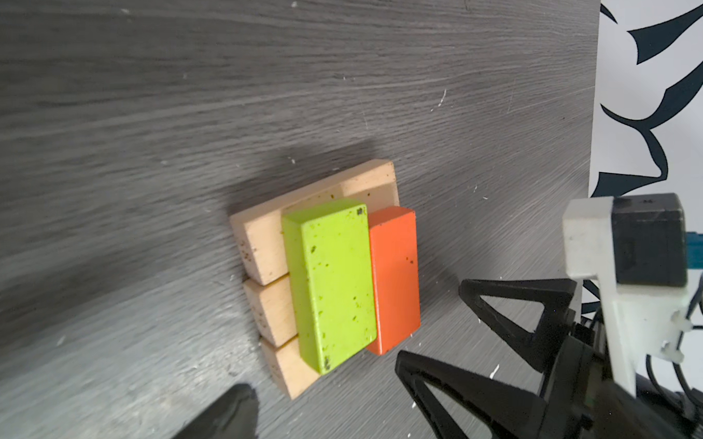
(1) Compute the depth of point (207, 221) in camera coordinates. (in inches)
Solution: 5.4 inches.
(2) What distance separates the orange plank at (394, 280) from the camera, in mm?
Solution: 160 millimetres.
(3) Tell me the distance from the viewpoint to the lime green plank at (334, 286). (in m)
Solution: 0.139 metres.
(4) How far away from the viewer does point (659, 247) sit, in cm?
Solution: 10.9 centimetres.
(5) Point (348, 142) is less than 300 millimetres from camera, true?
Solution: Yes.
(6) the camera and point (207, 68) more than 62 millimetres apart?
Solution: Yes.
